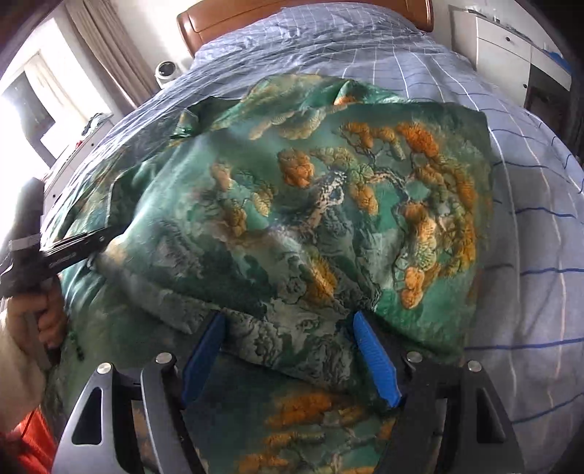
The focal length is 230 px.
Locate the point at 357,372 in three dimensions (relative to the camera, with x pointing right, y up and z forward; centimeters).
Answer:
(3.2, -5.6, 8.9)

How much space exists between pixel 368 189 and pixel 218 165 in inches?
4.07

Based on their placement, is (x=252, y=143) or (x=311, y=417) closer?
(x=311, y=417)

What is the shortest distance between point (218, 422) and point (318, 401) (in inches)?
1.96

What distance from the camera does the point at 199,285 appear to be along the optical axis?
11.4cm

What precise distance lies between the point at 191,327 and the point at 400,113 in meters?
0.18

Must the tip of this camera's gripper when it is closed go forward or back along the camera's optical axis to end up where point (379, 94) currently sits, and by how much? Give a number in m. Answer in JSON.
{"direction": "forward", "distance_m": 0.028}

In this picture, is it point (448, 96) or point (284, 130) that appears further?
point (448, 96)

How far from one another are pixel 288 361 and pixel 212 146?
0.17 metres

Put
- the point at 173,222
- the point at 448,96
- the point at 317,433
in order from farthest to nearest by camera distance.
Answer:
1. the point at 448,96
2. the point at 173,222
3. the point at 317,433

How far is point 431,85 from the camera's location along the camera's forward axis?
0.20 metres

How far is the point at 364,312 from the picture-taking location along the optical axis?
3.83 inches

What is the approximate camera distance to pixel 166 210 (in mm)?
141

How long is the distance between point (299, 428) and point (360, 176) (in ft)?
0.41

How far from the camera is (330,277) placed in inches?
4.10

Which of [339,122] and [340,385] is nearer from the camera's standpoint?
[340,385]

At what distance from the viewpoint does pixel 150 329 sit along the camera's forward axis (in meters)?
0.12

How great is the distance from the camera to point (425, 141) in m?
0.10

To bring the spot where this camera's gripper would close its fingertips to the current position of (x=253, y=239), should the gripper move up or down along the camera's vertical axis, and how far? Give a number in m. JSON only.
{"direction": "up", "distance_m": 0.042}

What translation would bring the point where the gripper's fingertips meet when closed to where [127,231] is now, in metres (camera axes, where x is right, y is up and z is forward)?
(-0.131, 0.053, 0.018)

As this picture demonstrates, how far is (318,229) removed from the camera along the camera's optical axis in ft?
0.36

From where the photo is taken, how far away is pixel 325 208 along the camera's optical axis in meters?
0.11

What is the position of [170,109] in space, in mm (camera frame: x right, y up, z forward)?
(-308, 372, 441)

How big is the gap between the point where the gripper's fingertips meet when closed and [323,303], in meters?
0.03

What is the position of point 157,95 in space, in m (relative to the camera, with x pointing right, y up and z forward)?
(-0.673, 0.806, 0.796)

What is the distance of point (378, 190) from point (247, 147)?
0.10 m

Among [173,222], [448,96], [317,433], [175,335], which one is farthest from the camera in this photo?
[448,96]
